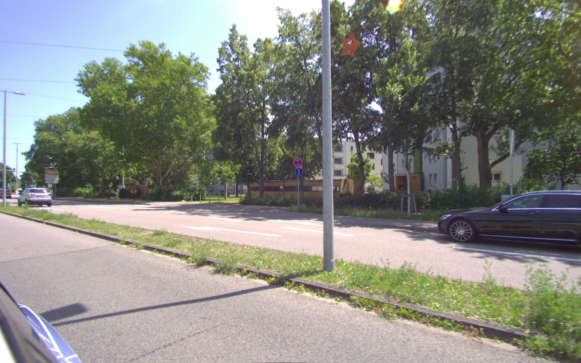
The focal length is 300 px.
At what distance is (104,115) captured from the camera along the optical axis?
33667 mm

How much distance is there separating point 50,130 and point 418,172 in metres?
64.1

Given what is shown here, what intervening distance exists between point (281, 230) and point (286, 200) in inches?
557

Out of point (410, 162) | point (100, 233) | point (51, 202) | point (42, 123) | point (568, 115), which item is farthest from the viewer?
point (42, 123)

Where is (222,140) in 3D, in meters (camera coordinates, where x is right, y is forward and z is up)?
(-5.68, 27.04, 3.46)

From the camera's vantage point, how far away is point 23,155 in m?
57.0

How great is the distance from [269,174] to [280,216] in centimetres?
1282

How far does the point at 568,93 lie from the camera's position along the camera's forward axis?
17312 mm

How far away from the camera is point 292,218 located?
16.5m

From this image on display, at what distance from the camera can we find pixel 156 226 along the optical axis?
491 inches

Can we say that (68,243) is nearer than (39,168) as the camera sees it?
Yes

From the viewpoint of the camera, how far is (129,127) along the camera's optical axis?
109ft

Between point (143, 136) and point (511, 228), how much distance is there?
119 ft

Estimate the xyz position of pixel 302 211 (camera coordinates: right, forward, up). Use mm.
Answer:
(1031, 19352, -1915)

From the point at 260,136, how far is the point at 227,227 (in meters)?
20.2

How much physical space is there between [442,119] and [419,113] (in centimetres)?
430

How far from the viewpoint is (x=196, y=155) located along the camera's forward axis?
46.6 meters

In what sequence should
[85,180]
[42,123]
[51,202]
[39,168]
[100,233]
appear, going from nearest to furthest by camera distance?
[100,233]
[51,202]
[85,180]
[42,123]
[39,168]

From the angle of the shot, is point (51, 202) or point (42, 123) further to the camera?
point (42, 123)

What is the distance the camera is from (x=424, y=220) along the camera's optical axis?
1378cm

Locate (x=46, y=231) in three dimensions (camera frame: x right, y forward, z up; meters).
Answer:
(-8.71, 10.97, -1.80)

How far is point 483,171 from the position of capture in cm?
2938

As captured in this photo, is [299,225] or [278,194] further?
[278,194]
